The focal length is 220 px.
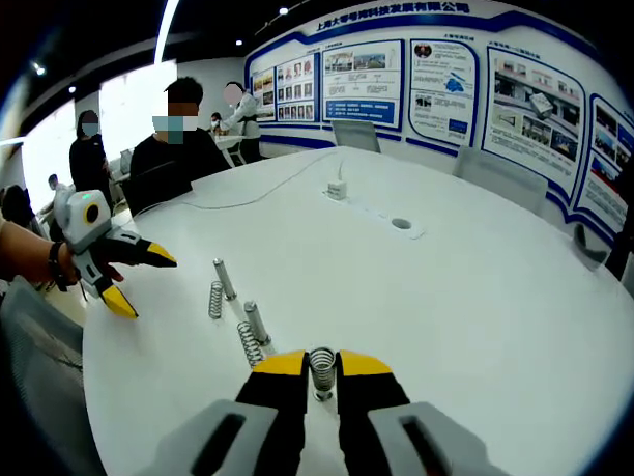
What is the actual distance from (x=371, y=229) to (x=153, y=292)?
1.234 ft

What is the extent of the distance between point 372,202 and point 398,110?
1961mm

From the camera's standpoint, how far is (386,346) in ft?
0.627

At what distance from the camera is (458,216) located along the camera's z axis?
0.442 metres

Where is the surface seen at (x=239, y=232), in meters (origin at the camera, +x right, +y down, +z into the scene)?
(-0.141, -0.010, 0.381)

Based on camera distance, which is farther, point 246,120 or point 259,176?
point 246,120

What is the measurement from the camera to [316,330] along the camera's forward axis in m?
0.213

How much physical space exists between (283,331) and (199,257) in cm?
20.2

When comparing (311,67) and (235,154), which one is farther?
(311,67)

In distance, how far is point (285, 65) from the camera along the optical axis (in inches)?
107.15

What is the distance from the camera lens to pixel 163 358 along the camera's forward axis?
0.167 metres

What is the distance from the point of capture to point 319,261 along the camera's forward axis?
0.309m

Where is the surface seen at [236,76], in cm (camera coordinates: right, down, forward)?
(-179.1, -359.9, 361.7)

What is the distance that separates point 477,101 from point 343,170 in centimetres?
164.4

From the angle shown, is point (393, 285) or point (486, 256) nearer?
point (393, 285)

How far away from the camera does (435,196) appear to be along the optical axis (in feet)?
1.763

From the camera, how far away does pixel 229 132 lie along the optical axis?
226.9 centimetres

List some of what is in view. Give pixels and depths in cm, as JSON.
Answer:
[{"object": "upright coiled steel spring", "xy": [321, 378], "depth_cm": 11.1}]
